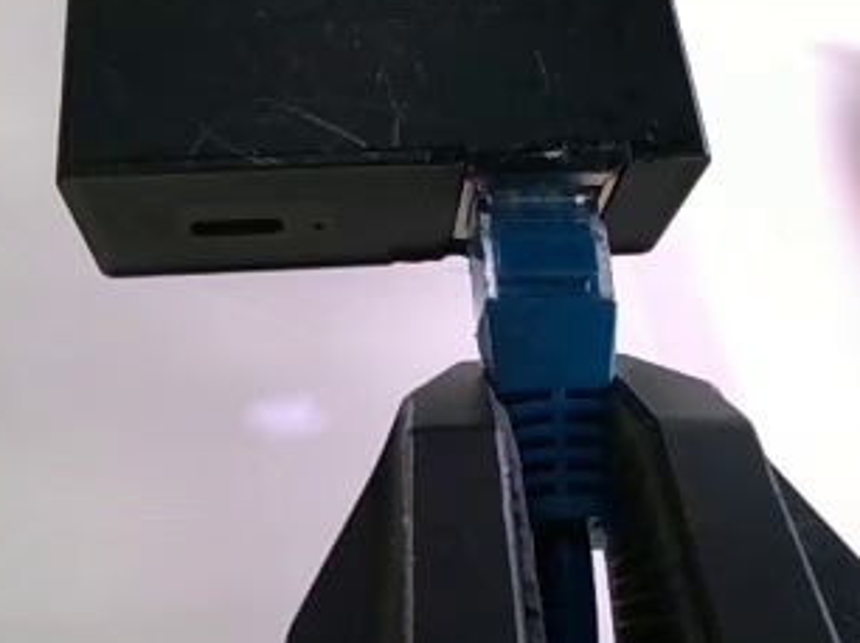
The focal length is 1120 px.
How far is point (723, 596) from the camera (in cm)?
6.4
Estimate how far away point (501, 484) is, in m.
0.075
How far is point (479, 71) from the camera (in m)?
0.097
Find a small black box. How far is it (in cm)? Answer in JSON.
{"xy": [366, 21], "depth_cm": 9.7}
